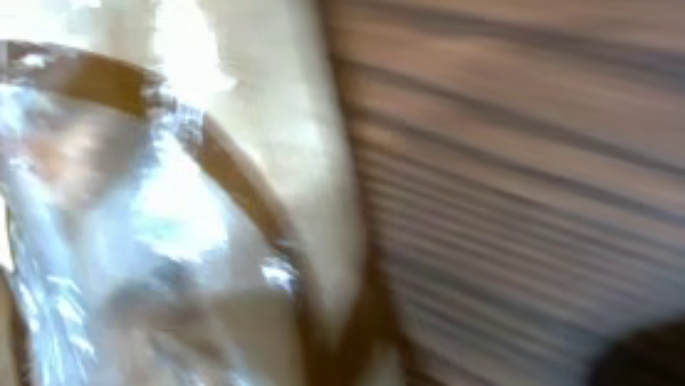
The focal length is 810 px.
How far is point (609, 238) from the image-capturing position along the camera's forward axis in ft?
0.30

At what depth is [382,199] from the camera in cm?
11.1

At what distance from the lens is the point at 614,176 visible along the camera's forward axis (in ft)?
0.29

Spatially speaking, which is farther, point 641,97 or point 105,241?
point 105,241

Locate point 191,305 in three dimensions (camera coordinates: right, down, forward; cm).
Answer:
(-2.2, 1.6, 11.2)

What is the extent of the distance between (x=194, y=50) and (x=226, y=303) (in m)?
0.04

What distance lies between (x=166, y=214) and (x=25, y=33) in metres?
0.03

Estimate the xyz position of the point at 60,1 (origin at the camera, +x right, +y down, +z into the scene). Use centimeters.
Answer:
(-3.8, -2.6, 10.5)

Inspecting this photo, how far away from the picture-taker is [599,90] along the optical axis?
0.09m

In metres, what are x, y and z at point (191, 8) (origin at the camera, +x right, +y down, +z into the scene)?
(-0.019, -0.023, 0.100)

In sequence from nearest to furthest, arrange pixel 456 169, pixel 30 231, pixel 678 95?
pixel 678 95, pixel 456 169, pixel 30 231

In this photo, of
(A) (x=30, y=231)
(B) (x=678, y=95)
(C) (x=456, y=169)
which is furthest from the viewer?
(A) (x=30, y=231)

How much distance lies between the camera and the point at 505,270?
0.10 meters

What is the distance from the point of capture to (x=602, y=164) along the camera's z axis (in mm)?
88

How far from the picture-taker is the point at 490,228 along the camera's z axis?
0.330ft

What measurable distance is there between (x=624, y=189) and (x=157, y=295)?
2.52 inches

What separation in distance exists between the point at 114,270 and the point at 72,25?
0.04 meters

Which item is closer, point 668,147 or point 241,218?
point 668,147

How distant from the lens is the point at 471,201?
0.10 metres

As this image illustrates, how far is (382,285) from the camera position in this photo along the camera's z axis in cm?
11.8

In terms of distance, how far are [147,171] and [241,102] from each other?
0.057ft

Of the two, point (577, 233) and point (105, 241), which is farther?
point (105, 241)

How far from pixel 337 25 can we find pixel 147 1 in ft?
0.08
